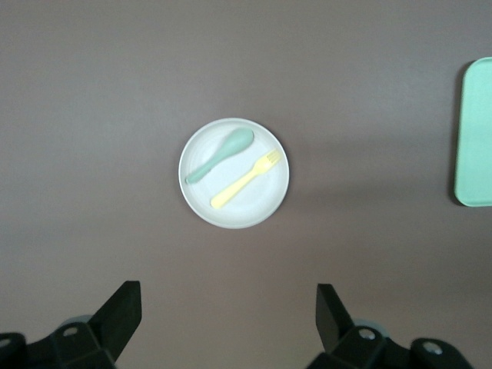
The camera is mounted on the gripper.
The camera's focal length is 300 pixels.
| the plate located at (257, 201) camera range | 56 centimeters |
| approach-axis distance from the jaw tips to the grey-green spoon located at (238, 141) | 38 centimeters |
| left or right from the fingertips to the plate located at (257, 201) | right |
